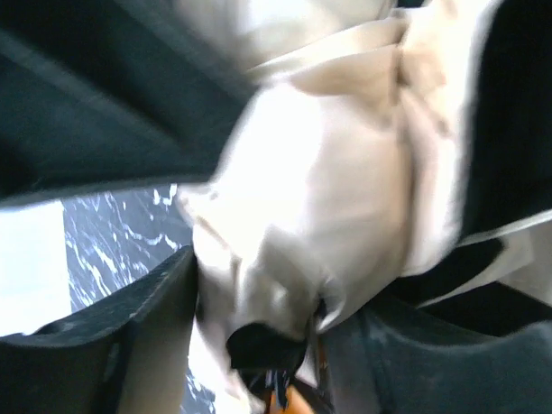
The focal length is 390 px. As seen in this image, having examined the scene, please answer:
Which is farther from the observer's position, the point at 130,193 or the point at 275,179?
the point at 130,193

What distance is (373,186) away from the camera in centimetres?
8.4

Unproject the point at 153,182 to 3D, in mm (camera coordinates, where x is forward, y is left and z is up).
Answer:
(100, 32, 6)

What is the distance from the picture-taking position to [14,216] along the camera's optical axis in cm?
54.2

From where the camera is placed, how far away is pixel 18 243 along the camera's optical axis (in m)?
0.550

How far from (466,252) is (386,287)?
0.069 ft

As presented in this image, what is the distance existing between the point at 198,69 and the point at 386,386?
0.076m

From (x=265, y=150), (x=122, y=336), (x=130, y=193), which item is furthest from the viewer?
(x=130, y=193)

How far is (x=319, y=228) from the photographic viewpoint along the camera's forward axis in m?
0.085

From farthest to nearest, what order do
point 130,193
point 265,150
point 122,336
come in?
point 130,193
point 265,150
point 122,336

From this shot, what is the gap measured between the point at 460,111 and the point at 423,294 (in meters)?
0.046

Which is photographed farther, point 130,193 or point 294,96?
point 130,193

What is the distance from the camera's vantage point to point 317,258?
0.282 ft

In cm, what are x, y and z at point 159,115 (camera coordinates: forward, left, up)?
(9.3, 2.8, 2.2)

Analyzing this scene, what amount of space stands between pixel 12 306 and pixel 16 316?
0.018 metres

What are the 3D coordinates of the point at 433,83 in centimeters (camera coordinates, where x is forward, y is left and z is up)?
(8.6, -3.4, 2.7)

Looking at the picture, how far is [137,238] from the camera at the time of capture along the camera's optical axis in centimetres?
31.6

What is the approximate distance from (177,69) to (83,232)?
43.7 centimetres

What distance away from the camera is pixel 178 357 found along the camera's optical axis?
111mm

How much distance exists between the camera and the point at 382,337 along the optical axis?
71 mm

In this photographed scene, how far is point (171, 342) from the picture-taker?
10.3 cm

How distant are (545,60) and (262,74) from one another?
0.060 metres

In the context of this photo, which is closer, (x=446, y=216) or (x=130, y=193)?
(x=446, y=216)
